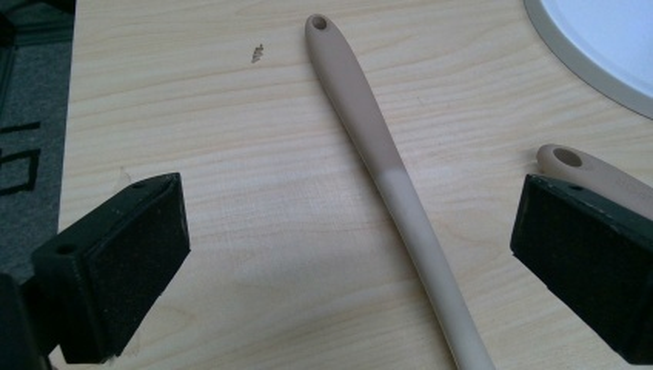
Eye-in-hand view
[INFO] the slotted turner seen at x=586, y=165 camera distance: 16.1 cm
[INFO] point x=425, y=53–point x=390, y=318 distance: 15.9 cm
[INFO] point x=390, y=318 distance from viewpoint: 14.5 cm
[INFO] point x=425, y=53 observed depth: 20.9 cm
